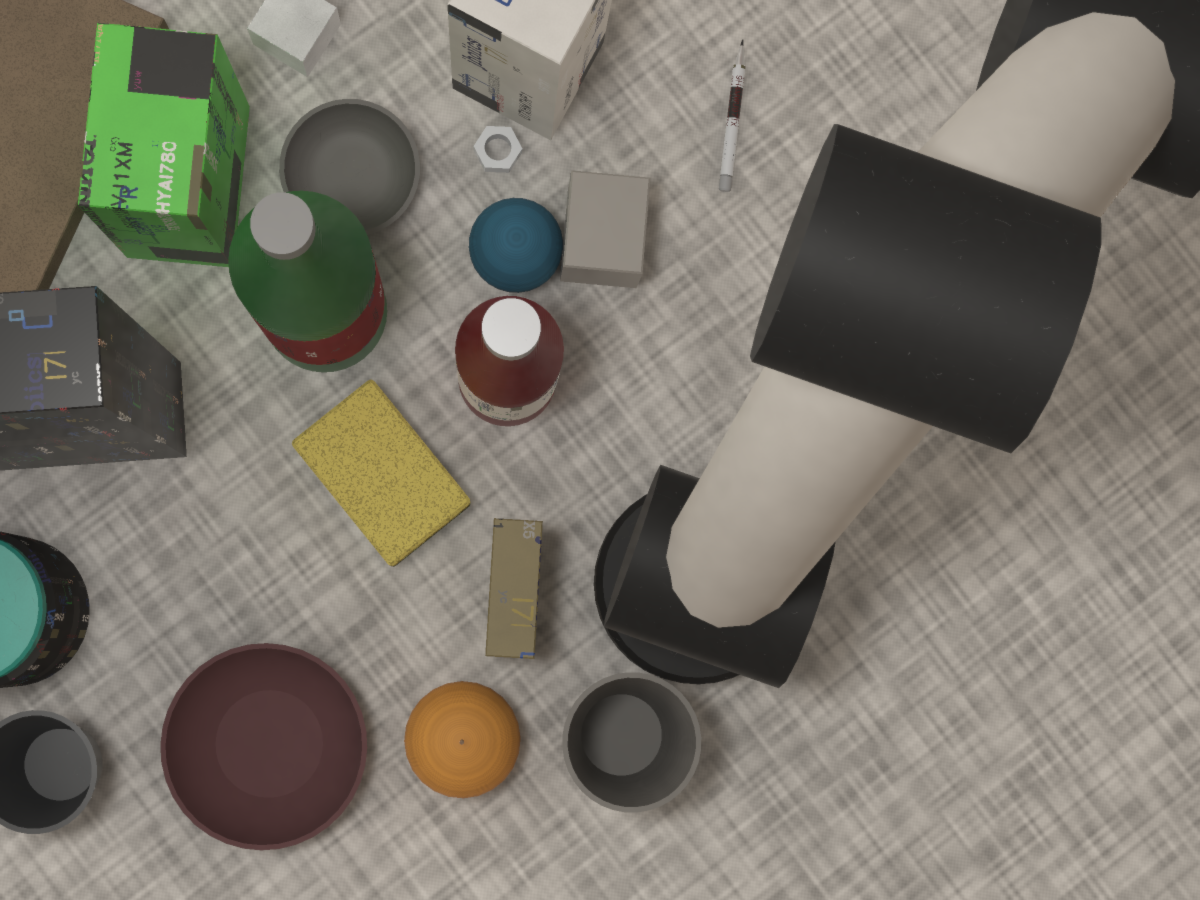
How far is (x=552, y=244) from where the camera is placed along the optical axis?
1392 millimetres

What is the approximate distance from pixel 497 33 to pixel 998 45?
12.68 inches

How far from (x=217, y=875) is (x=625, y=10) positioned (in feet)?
1.91

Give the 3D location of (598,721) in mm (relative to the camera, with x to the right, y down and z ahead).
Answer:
(-1, 163, 1413)

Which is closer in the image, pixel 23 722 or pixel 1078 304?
pixel 1078 304

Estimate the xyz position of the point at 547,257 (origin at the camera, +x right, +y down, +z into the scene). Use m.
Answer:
(-0.031, -0.114, 1.391)

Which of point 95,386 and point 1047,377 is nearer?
point 1047,377

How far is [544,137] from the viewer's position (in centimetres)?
144.4

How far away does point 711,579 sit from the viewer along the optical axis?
1155 mm

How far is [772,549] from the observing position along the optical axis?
1074 millimetres

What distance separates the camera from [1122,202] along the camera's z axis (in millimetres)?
1458

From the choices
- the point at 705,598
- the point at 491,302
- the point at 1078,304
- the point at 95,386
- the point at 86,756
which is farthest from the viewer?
the point at 86,756

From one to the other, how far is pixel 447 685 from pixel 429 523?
0.319ft

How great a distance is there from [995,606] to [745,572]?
0.36m

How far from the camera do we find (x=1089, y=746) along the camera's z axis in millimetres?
1430

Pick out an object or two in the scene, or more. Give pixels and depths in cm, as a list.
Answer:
- bottle [508,360]: 122.2 cm
- cup [45,771]: 139.5 cm

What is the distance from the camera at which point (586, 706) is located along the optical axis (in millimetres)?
1369

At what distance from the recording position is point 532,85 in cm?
133.0
